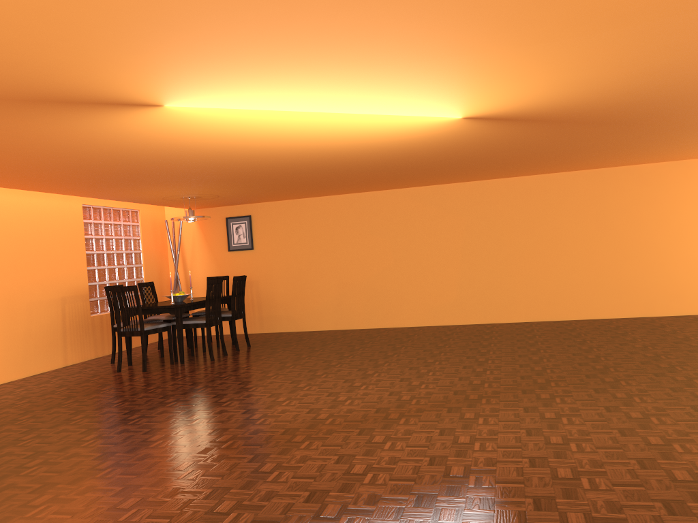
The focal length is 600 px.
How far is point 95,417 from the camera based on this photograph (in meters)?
3.90

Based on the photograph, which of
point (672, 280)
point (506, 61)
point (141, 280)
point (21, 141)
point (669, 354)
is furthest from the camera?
point (141, 280)

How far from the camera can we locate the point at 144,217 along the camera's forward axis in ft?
25.7

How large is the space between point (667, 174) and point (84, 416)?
20.5ft

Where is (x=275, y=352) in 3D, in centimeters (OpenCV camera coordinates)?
(-76, 93, 617)

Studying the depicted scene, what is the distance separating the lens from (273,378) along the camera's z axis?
4766mm

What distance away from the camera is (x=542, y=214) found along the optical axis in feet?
23.1

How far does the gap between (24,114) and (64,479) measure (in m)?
1.73

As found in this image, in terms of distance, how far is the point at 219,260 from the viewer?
8.11 meters

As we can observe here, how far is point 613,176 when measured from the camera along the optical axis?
6.84m

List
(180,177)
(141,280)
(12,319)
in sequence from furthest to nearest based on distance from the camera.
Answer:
(141,280)
(12,319)
(180,177)

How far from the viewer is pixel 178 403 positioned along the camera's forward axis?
4139mm

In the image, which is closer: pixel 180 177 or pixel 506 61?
pixel 506 61

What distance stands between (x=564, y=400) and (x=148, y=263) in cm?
584

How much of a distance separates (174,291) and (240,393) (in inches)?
155

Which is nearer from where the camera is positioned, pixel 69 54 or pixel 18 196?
pixel 69 54

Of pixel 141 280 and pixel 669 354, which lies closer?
pixel 669 354

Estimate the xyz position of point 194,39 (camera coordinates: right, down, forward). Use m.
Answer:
(-0.54, -0.78, 2.11)

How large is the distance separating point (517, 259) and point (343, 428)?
176 inches

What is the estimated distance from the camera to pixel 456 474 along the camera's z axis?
8.05ft

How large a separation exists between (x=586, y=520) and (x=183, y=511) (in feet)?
4.73

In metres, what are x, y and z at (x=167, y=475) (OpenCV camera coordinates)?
(-0.81, 0.96, 2.70)

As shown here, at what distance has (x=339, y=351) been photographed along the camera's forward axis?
5954 millimetres
